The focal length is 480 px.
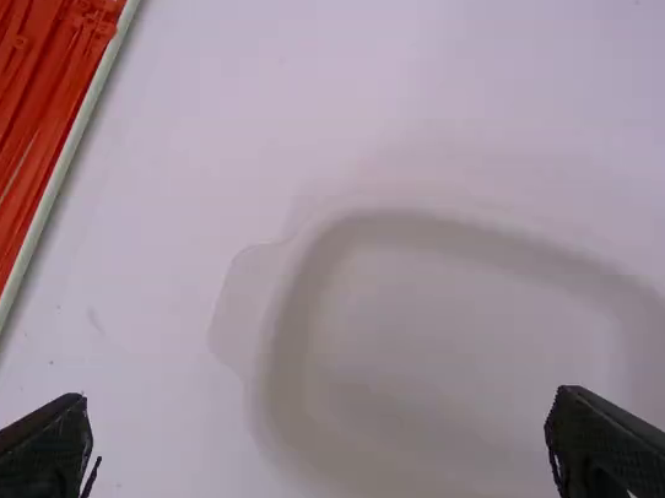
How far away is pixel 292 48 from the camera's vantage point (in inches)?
11.40

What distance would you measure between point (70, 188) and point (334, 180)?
15.8 centimetres

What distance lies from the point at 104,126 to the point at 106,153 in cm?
1.8

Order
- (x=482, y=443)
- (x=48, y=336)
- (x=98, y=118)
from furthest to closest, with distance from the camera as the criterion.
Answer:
1. (x=98, y=118)
2. (x=48, y=336)
3. (x=482, y=443)

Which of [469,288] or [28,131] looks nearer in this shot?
[469,288]

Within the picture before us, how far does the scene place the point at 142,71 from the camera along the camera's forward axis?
0.29 meters

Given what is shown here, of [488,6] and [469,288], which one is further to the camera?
[488,6]

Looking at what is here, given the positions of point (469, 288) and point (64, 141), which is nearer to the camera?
point (469, 288)

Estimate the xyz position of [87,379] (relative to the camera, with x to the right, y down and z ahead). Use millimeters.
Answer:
(-135, 72, 261)

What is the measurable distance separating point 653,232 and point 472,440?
0.14 metres

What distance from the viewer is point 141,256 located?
10.70 inches

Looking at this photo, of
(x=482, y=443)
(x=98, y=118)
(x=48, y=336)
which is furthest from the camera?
(x=98, y=118)

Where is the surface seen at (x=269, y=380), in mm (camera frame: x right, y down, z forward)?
(-29, 60, 220)

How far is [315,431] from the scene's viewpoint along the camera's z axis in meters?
0.25

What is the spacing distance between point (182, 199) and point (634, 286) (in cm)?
24.9

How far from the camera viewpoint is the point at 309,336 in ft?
0.84

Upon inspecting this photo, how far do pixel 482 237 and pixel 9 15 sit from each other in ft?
1.06

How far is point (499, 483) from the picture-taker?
0.779 feet

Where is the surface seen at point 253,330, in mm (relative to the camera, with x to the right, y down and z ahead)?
(-36, 37, 219)

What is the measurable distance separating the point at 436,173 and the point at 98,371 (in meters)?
0.22

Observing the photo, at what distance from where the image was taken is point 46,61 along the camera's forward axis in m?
0.29

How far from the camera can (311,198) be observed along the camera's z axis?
0.27m

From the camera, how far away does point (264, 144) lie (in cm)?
27.9
